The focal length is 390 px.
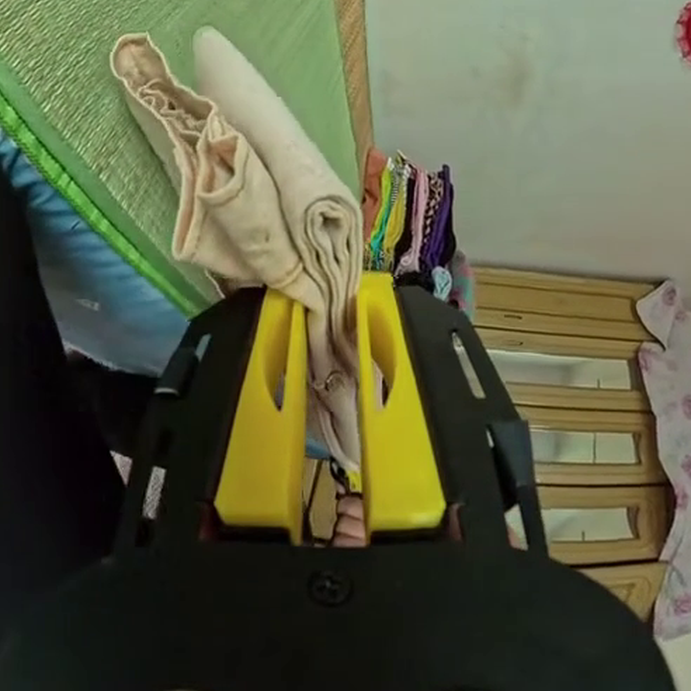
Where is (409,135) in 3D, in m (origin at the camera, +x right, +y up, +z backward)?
(0.330, 1.046, -1.801)

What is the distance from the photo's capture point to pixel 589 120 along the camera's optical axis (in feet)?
4.835

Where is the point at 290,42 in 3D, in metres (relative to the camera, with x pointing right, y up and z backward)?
(-0.113, 0.619, -0.661)

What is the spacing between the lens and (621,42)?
1.047m

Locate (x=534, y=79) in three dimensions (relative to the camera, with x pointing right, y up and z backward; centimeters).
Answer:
(83.3, 111.6, -134.7)

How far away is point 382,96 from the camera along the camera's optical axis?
1.591 metres

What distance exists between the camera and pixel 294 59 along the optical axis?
2.308 ft

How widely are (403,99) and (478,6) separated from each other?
1.865 ft

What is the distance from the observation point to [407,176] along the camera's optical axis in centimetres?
160.9

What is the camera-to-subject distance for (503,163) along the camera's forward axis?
187.2cm

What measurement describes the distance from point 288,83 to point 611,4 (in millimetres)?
1328

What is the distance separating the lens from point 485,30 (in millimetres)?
1182

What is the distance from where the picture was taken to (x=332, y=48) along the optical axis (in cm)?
90.6

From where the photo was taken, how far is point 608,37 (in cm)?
104.4

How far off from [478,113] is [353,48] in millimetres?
785

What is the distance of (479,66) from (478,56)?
50 mm
